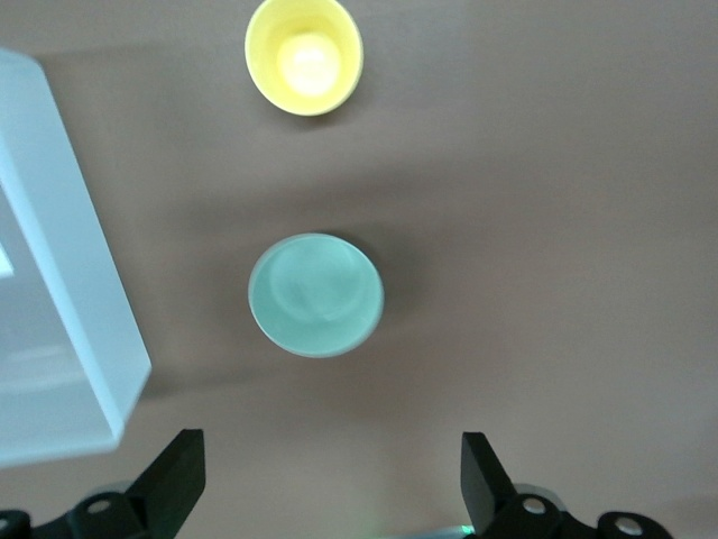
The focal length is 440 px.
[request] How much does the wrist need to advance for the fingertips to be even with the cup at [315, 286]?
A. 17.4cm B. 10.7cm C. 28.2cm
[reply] C.
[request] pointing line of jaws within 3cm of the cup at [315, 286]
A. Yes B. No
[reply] B.
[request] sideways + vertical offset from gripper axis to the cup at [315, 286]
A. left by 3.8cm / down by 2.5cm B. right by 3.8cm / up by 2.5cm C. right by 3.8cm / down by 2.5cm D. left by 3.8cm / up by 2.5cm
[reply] D.
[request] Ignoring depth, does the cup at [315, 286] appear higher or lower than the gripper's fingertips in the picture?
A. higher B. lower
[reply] A.
